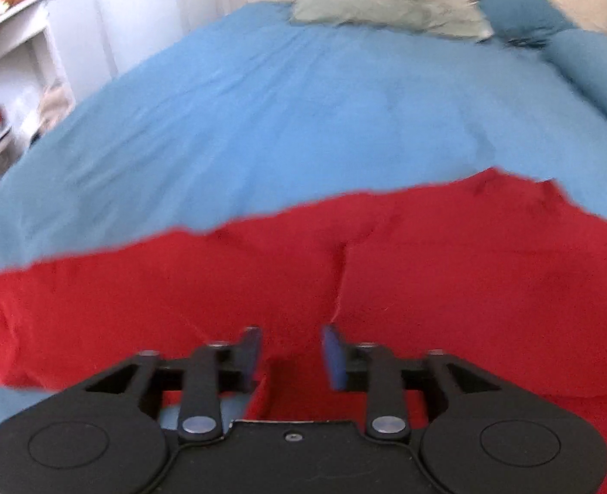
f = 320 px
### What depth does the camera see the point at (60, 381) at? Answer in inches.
5.9 in

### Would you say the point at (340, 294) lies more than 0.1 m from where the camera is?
yes

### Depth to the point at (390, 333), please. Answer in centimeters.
17.9 cm

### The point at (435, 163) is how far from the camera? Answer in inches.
11.9 in

